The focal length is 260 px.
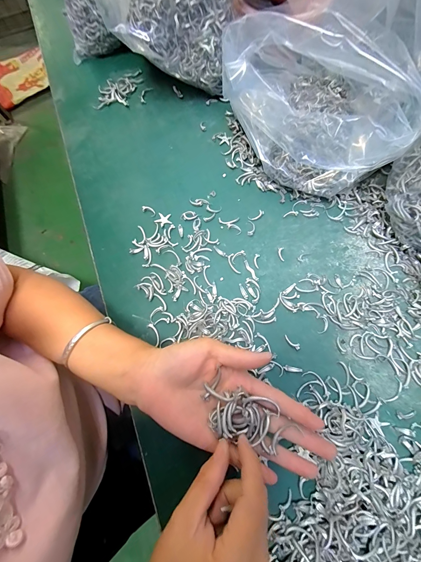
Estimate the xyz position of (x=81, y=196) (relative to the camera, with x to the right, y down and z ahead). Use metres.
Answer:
(-0.195, -0.128, 0.405)

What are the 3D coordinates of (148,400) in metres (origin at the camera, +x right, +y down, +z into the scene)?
(-0.052, 0.100, 0.224)

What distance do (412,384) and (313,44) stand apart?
0.409m

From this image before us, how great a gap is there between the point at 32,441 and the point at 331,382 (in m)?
0.283

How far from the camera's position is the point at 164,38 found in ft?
1.332

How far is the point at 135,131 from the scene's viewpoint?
444 mm

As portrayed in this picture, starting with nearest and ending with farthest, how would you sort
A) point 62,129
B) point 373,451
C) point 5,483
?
1. point 5,483
2. point 373,451
3. point 62,129

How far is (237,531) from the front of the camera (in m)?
0.157

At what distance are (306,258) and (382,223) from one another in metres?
0.113

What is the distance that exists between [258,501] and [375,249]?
318 millimetres

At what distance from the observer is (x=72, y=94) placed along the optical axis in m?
0.479

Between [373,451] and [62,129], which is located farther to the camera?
[62,129]

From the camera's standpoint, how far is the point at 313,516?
0.250 metres

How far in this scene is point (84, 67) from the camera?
1.667ft

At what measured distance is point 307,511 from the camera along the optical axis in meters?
0.253

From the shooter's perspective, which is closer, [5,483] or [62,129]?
[5,483]

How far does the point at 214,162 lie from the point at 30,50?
6.535ft

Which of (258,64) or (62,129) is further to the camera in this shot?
(62,129)

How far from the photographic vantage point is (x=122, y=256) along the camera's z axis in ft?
1.193

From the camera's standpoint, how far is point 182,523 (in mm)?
176

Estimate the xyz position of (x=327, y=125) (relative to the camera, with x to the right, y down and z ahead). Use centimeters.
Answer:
(15.5, -20.6, 34.6)

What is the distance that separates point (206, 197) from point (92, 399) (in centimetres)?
32.0

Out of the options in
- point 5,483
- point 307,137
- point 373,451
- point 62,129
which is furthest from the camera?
point 62,129
